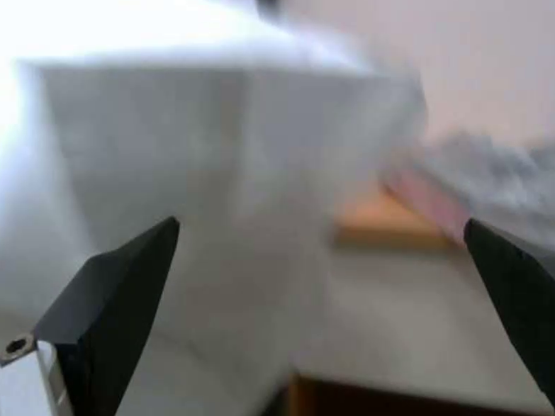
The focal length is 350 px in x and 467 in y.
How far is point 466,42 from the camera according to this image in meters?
0.574

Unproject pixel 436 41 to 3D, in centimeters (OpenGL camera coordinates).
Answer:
(27.2, 21.3, -58.2)

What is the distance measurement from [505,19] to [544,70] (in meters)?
0.093

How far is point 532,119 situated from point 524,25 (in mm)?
118

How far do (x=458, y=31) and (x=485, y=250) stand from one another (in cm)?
57.2

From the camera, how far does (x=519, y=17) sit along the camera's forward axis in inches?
21.62

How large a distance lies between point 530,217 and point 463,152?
0.092 m

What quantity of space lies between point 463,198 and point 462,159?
64 millimetres

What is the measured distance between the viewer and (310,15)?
24.15 inches

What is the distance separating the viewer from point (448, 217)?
1.052 ft

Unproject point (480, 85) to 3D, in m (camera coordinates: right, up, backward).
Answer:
(0.350, 0.159, -0.584)

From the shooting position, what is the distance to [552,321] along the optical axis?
8.0 centimetres

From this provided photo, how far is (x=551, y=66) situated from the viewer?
55.5cm

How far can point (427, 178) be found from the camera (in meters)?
0.324

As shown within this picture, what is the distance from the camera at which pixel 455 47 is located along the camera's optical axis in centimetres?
57.9

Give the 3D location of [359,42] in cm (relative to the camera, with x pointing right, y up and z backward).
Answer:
(14.4, 21.9, -61.0)

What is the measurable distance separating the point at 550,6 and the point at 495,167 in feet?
1.171

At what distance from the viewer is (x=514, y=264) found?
0.094 metres
